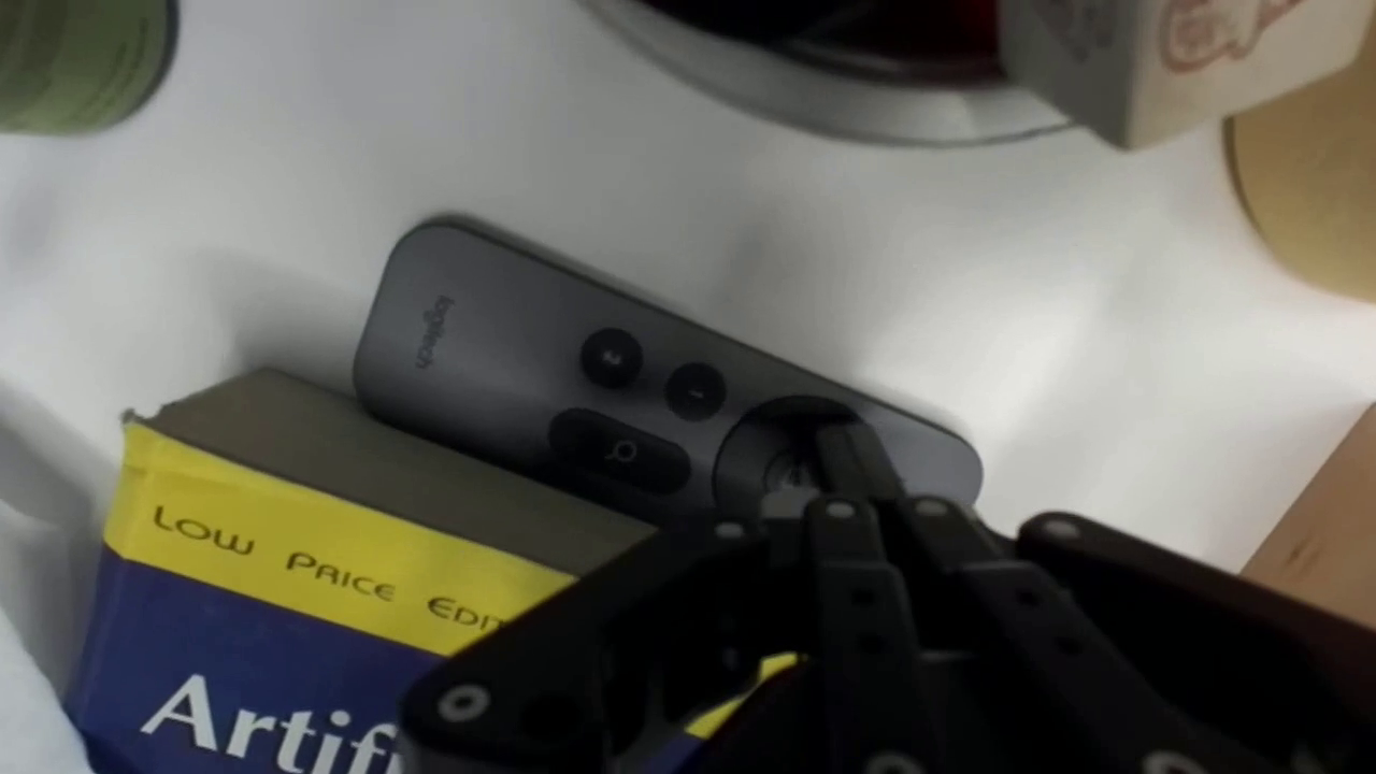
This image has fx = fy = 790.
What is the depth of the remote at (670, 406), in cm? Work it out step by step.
Real size ≈ 4.6 cm
Edges: (626, 512), (704, 327)
Apparent size = √((704 - 626)² + (512 - 327)²) = 201 px
Distance from the camera = focal length · real size / apparent size = 790 · 4.6 / 201 = 18.1 cm
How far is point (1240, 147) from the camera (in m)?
0.166
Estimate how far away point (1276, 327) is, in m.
0.184
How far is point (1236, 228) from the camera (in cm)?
17.7
